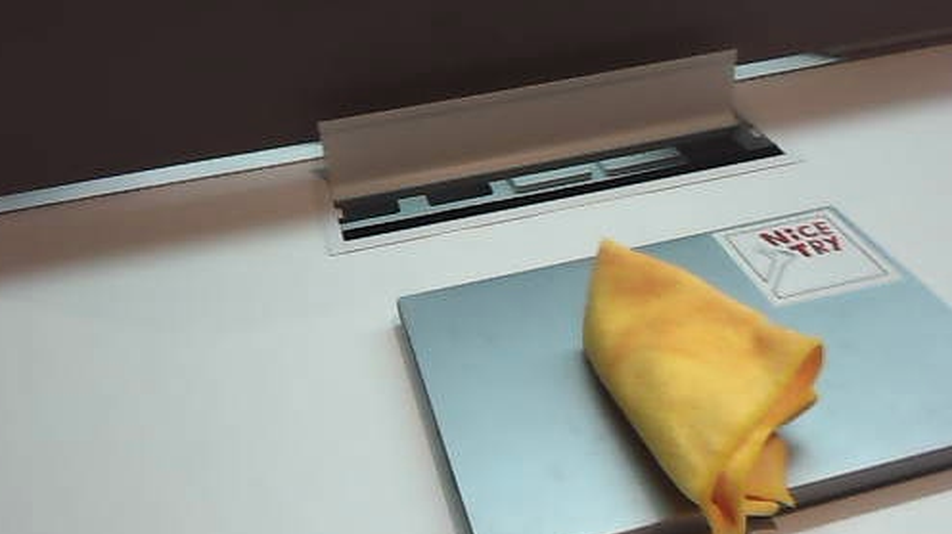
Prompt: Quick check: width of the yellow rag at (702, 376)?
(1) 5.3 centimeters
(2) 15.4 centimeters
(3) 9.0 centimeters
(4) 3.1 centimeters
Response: 3

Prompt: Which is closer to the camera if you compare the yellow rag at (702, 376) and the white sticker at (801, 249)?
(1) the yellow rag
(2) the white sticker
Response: 1

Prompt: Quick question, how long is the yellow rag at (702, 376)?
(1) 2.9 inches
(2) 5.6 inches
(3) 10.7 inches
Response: 2

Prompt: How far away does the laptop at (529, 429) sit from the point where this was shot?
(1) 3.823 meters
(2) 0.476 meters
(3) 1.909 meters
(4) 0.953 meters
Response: 2

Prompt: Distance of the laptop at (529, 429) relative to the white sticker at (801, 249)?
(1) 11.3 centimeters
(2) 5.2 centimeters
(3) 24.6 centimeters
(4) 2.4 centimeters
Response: 3

